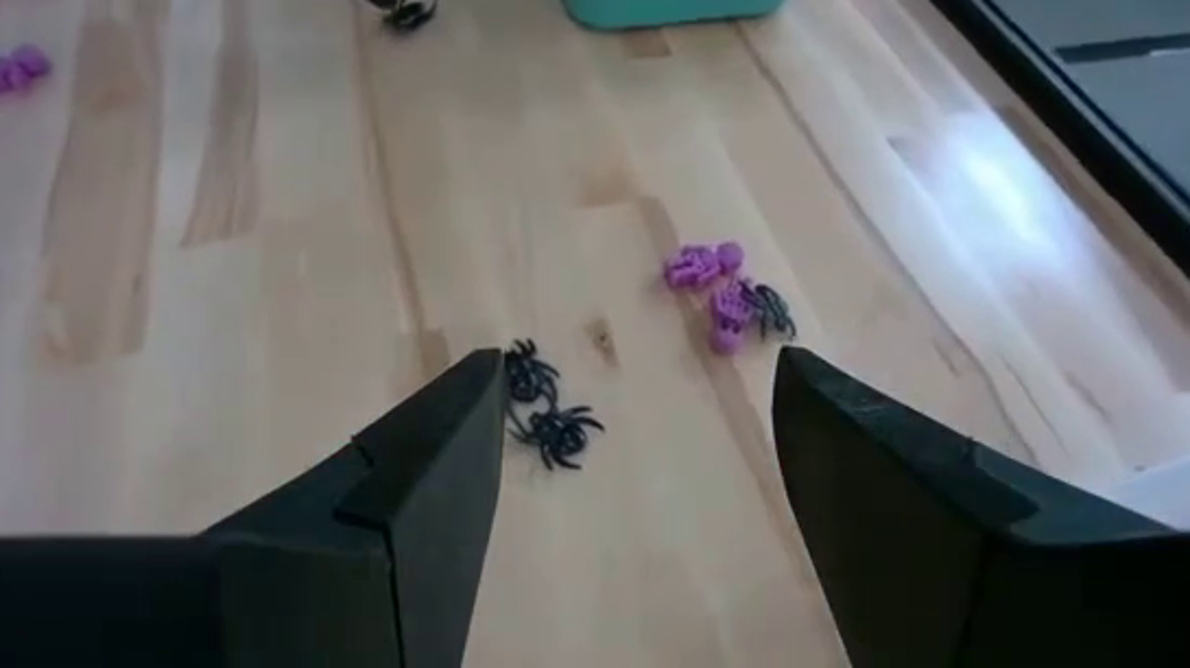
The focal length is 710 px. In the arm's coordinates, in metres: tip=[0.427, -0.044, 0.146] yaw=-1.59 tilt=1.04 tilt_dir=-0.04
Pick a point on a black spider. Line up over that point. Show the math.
Black spider: at (409, 22)
Spot straight below the gripper: (599, 620)
Error right in the image: about -0.103 m
Error up in the image: about 0.295 m
Image right, in the arm's axes = (cos(yaw), sin(yaw)) = (cos(-1.59), sin(-1.59)) = (-0.019, -1.000)
Image up, in the arm's axes = (-sin(yaw), cos(yaw)) = (1.000, -0.019)
Move = error right * image right + error up * image up = -0.103 * (-0.019, -1.000) + 0.295 * (1.000, -0.019) = (0.297, 0.097) m
Goal = tip + move = (0.427, -0.044) + (0.297, 0.097) = (0.724, 0.053) m
Distance to move = sqrt(0.297^2 + 0.097^2) = 0.312 m
Already lined up (within 0.02 m)? 0.312 >= 0.02, so no
